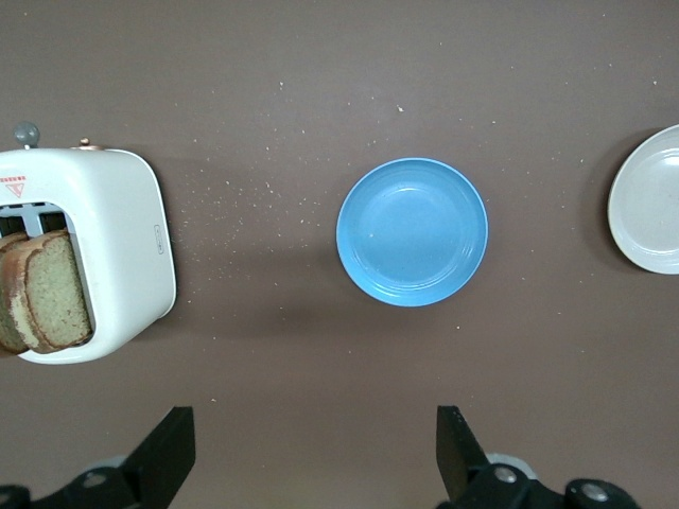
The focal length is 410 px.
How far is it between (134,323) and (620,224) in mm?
620

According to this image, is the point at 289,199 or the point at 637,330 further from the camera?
the point at 637,330

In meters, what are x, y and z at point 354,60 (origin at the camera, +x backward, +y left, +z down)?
(-0.513, -0.015, -0.249)

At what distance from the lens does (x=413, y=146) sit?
537 millimetres

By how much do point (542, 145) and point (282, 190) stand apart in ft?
1.139

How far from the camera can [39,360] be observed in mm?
432

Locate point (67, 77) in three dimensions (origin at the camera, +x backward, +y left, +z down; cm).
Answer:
(-51.8, 35.1, -23.1)

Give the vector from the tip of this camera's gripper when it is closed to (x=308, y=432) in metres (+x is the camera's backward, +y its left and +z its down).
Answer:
(-0.467, 0.043, 0.204)

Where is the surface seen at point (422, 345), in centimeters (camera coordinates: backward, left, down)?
(-59.9, -11.6, 12.5)

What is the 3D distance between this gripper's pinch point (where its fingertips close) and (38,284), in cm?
32.9

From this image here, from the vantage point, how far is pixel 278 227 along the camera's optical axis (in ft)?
1.840

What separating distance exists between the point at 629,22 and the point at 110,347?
28.18 inches

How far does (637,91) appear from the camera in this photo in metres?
0.520

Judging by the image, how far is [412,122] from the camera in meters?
0.530

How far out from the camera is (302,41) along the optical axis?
20.02 inches

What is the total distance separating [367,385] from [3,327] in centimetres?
44.1

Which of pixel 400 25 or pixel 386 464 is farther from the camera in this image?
pixel 386 464

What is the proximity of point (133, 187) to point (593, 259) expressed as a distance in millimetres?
606

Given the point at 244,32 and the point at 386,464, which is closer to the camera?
the point at 244,32

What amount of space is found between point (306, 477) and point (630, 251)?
1.905ft

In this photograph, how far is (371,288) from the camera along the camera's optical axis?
22.08 inches

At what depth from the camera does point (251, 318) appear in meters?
0.590

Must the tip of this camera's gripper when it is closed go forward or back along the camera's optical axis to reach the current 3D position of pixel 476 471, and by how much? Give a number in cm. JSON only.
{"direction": "back", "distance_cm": 5.3}

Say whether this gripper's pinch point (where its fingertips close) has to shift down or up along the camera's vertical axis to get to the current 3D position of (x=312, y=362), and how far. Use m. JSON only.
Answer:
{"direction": "down", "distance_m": 0.089}

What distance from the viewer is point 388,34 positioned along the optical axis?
19.94 inches
